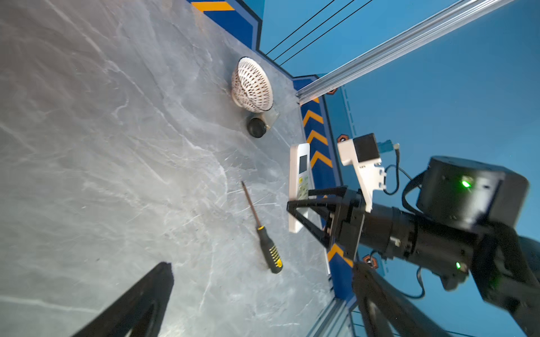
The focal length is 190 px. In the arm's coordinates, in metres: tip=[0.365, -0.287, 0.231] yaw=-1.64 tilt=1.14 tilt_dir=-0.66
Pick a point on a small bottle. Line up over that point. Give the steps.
Small bottle: pixel (257, 127)
Going straight down, the gripper lands at: (119, 260)
Offset right in the picture ~ 0.195 m
Offset up in the picture ~ 0.250 m
Picture right, in the arm's axes = (cos(yaw), sin(yaw)) = (cos(-1.64), sin(-1.64)) = (-0.069, -0.998)
Picture up, in the arm's axes = (-sin(yaw), cos(yaw)) = (0.998, -0.069)
Move = offset right * picture right + offset up * picture up = 0.195 * (-0.069, -0.998) + 0.250 * (0.998, -0.069) = (0.236, -0.212) m
Goal = tip + move = (0.365, -0.287) + (0.236, -0.212) = (0.601, -0.499) m
Distance to move = sqrt(0.236**2 + (-0.212)**2) = 0.317 m
Lined up before the move (within 0.02 m)? 0.317 >= 0.02, so no
